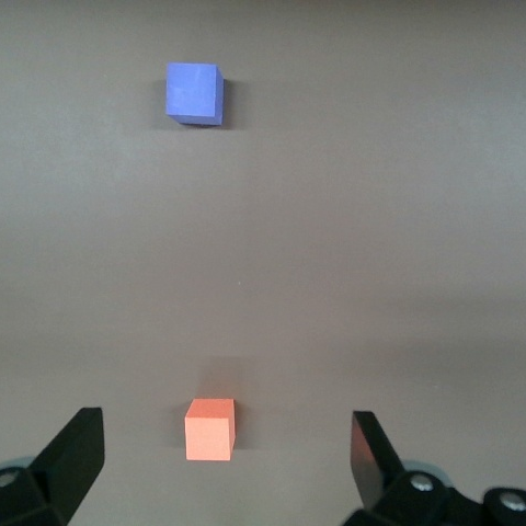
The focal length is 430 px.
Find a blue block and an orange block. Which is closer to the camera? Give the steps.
Blue block: at (194, 84), depth ≈ 50.5 cm
Orange block: at (210, 415), depth ≈ 58.4 cm
Compare the depths: 50.5 < 58.4
Closer to the camera: blue block
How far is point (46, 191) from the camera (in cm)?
59.7
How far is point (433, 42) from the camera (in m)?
0.543
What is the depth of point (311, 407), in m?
0.626
